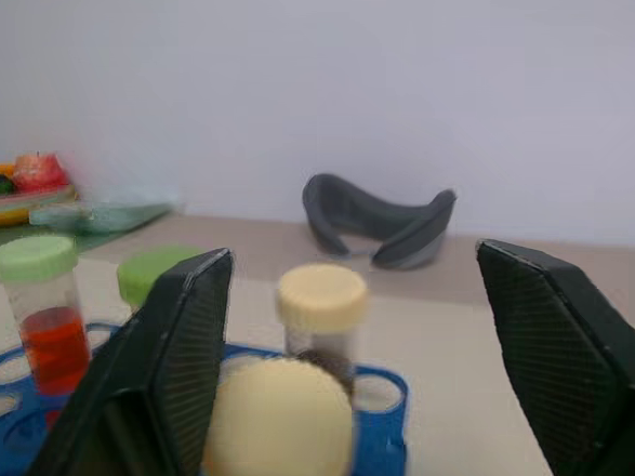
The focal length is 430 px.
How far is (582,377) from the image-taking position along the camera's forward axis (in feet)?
0.206

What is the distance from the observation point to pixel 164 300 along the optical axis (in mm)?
69

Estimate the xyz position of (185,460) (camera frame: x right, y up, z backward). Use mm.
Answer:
(-20, -34, -65)

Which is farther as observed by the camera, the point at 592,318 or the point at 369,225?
the point at 369,225

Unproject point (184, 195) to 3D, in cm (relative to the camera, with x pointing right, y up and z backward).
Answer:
(-20.7, 6.7, -66.5)

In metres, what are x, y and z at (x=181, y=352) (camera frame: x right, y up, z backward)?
(-0.021, -0.017, -0.065)

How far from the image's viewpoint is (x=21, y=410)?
0.645ft

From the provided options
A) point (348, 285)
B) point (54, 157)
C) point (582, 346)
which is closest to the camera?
point (582, 346)

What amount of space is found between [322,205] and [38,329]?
369 mm

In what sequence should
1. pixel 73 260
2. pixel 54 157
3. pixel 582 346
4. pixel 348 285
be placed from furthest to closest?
1. pixel 54 157
2. pixel 73 260
3. pixel 348 285
4. pixel 582 346

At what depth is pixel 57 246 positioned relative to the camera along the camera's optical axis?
0.614 ft

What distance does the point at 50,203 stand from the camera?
2.095 ft

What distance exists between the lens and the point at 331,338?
0.499 feet

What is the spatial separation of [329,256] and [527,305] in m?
0.403

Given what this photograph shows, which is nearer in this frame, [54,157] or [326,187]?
[326,187]

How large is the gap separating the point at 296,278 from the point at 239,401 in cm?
6.9

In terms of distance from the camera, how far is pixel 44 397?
0.196 m

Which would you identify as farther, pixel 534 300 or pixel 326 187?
pixel 326 187

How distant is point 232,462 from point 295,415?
0.015 meters

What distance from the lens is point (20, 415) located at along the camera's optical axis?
19.3 centimetres

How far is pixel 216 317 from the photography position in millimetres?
85
